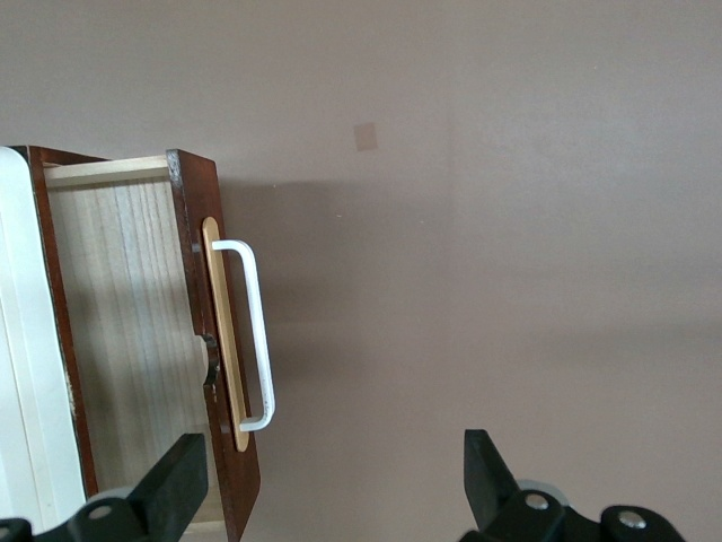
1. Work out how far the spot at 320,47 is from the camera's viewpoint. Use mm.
470 mm
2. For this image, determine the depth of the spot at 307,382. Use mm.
536 mm
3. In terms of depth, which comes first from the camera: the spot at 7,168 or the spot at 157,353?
the spot at 7,168
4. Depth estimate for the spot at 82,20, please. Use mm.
476 mm
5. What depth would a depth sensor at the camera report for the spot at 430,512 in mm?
558 mm
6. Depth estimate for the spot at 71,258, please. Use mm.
349 mm
